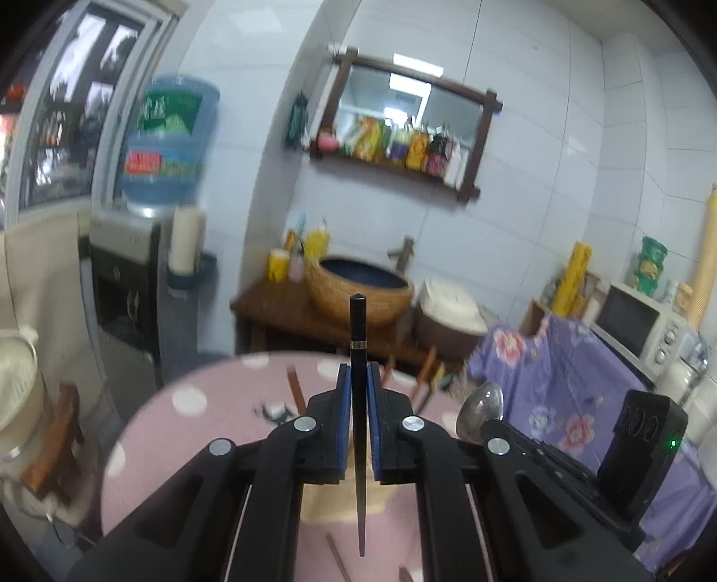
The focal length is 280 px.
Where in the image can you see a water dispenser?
(129,287)

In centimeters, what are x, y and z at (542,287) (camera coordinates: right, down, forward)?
(96.7, -7.1, 121.4)

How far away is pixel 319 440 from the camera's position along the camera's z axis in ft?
0.253

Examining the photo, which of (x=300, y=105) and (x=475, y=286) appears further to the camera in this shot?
(x=475, y=286)

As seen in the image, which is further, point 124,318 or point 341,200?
point 341,200

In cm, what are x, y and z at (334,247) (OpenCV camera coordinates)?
(-11.0, -23.7, 120.5)

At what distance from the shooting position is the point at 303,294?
102.0cm

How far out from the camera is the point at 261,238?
0.943 m

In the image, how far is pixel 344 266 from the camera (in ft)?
3.616

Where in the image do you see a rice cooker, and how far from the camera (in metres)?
[450, 313], 0.769 metres

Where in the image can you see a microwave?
[641, 322]

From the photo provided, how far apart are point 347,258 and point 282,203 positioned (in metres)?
0.356

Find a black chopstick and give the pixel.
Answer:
(358, 331)

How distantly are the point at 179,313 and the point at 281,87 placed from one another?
79.9cm

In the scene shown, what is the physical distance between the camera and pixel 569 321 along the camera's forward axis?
93.6 centimetres

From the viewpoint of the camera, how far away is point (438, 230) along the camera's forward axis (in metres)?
1.158

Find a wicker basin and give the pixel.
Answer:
(357, 287)

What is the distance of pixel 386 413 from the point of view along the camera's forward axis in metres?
0.086

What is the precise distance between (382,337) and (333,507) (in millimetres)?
624

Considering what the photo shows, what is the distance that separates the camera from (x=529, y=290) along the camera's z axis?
122.7 cm

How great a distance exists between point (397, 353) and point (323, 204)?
71.3cm

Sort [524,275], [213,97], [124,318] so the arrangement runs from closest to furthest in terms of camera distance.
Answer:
1. [213,97]
2. [124,318]
3. [524,275]
